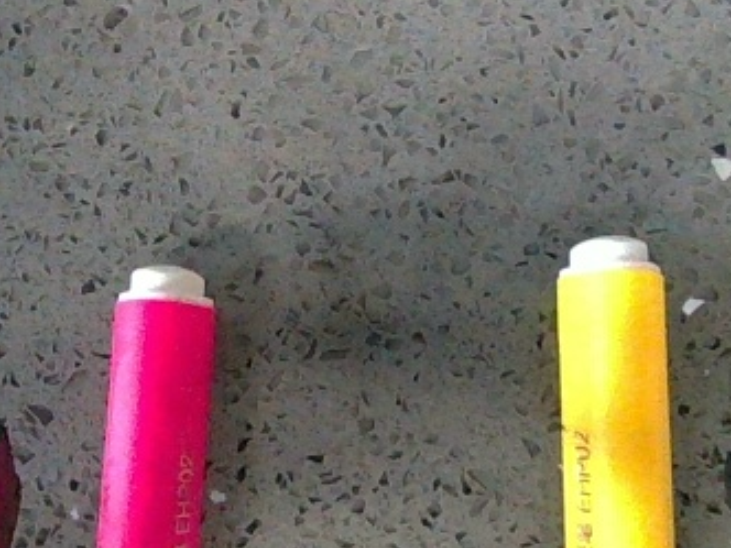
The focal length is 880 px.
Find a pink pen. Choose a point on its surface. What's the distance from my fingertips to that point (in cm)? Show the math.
Where the fingertips would meet: at (356, 451), depth ≈ 10.0 cm
Pink pen: at (161, 344), depth ≈ 12.6 cm
Ahead = object depth − fingertip depth = 12.6 − 10.0 = 2.6 cm
Right of the fingertips ≈ -2.6 cm
Down from the fingertips ≈ -1.0 cm
Straight-line distance = √(ahead² + right² + down²) = √(2.6² + (-2.6)² + (-1.0)²) = 3.8 cm
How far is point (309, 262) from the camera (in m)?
0.143
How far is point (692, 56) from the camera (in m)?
0.143
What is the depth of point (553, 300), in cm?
13.8
